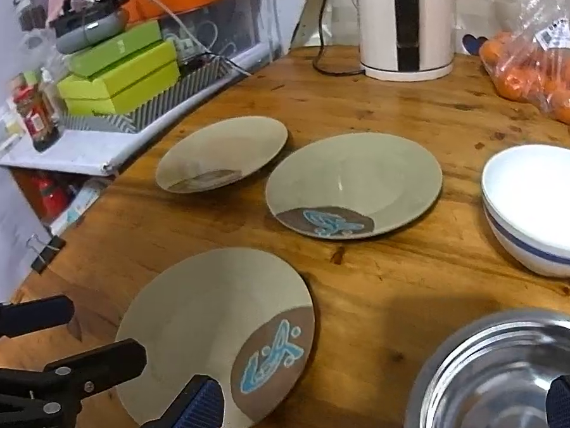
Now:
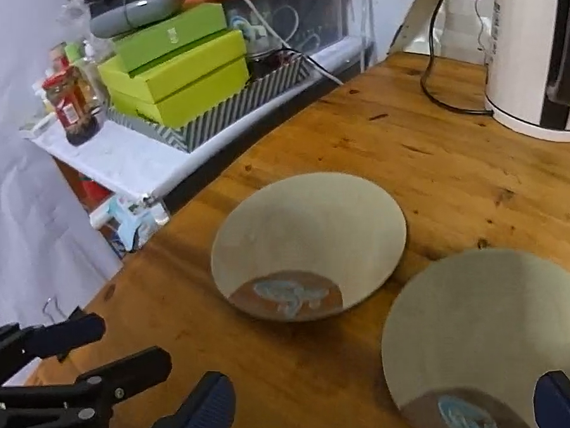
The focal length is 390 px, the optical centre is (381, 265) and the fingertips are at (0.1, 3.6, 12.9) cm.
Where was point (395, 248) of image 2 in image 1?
[278, 143]
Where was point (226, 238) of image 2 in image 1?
[166, 164]
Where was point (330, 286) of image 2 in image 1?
[235, 172]
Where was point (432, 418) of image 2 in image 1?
[298, 219]
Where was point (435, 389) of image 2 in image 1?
[301, 207]
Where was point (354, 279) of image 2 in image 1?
[250, 164]
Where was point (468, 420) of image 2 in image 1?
[324, 218]
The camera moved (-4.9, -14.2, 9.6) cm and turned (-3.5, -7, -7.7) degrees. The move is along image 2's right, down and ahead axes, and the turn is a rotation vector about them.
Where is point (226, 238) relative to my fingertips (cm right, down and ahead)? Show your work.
Same point in image 1: (166, 164)
Lens distortion: too large to triangulate
Depth by eye ≈ 29.4 cm
Right of the camera ≈ -12.4 cm
Down from the camera ≈ -2.2 cm
From the fingertips = (right, down, depth) - fingertips = (-12.4, -2.2, 29.4) - (0.1, 3.6, 12.9) = (-12.5, -5.8, 16.5) cm
If I closed now, would that point be between the fingertips? no
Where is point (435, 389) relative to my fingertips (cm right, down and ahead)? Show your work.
Same point in image 1: (301, 207)
Lens distortion: small
Without the rotation = (301, 207) rotated by (3.5, 7, 7.7) degrees = (359, 177)
Shift in y = 177 - 389 = -212 px
Pixels from centre = 177 - 265 = -88 px
Depth = (focal length * move down - pixels from centre * move ahead) / shift = (390 * (-14.2) - (-88) * 9.6) / (-212) = (-5538 - (-844.8)) / (-212) = -4693.2 / (-212) = 22.1 cm
Right of the camera ≈ 3.2 cm
Down from the camera ≈ 7.4 cm
From the fingertips = (right, down, depth) - fingertips = (3.2, 7.4, 22.1) - (0.1, 3.6, 12.9) = (3.1, 3.8, 9.2) cm
If I closed now, would that point be between the fingertips? no
